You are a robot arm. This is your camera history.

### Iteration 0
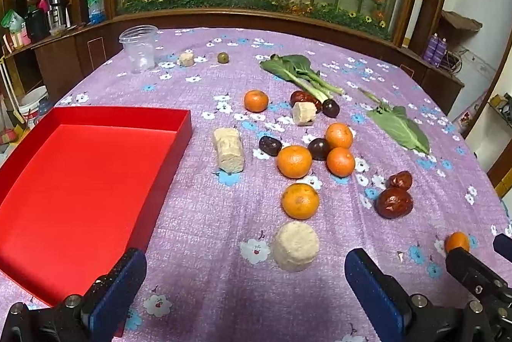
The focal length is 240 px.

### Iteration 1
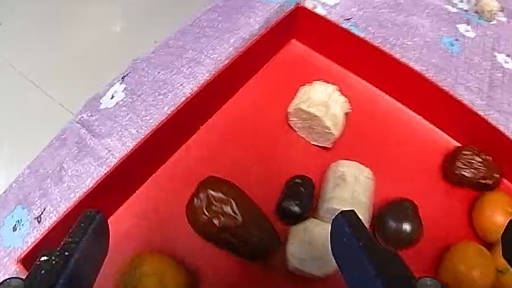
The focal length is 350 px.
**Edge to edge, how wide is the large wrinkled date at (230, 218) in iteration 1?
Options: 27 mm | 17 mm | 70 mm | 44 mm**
27 mm

